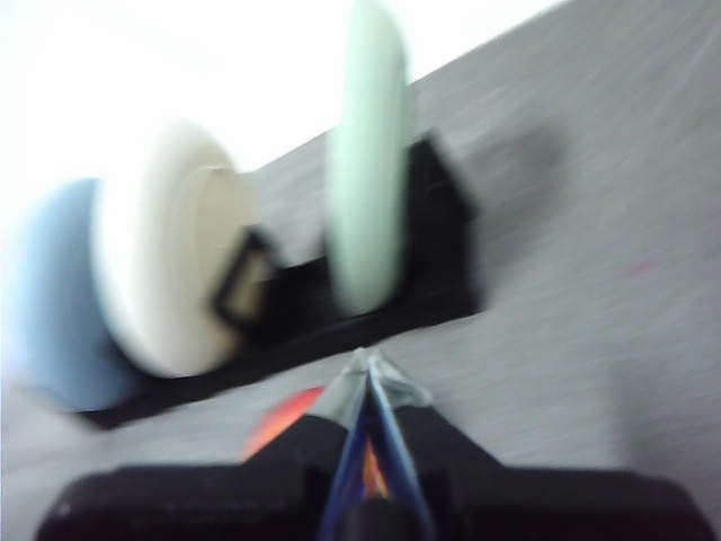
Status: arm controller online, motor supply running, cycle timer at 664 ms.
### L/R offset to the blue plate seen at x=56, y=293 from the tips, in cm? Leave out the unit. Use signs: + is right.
-22.5

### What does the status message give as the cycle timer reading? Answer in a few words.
664 ms

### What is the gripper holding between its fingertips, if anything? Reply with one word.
Nothing

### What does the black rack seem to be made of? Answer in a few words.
Probably plastic

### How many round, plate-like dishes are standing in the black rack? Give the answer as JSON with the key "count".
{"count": 3}

